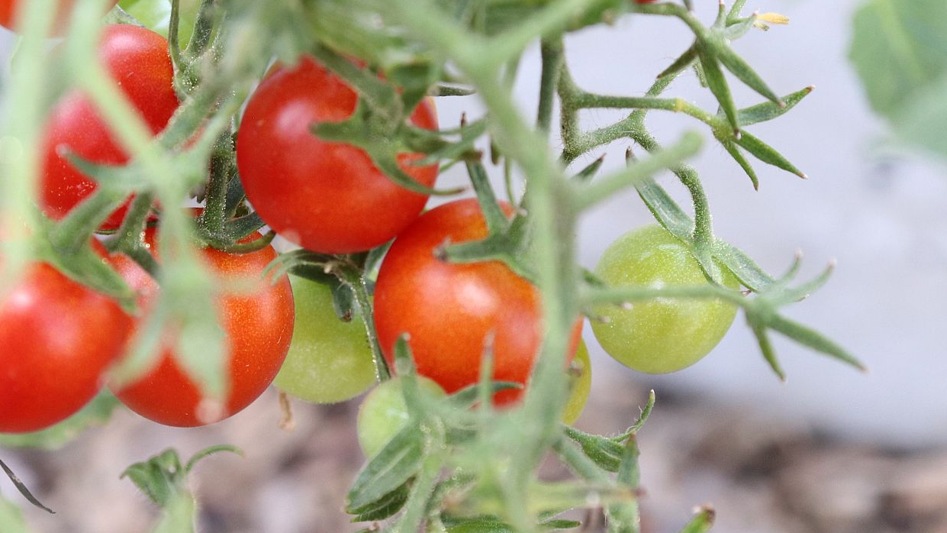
- Estimate the distance from the camera to the spot at pixel [467, 295]. Report lengths in centimetres.
- Estimated at 23.4 cm.
- Measure the straight-line distance from the unripe green tomato at [660, 316] to the ripe red tomato at [36, 348]. Report lengths in centimetres.
- 10.1 cm
- What's the depth to the ripe red tomato at [36, 348]? Report lengths in centimetres.
- Roughly 21.9 cm.
- Camera-wise, the spot at pixel [944, 23] or the unripe green tomato at [660, 316], which is closer?
- The spot at pixel [944, 23] is nearer the lens.
- Depth reading at the spot at pixel [927, 19]? Report lengths in centimetres.
- 19.2 cm or so.
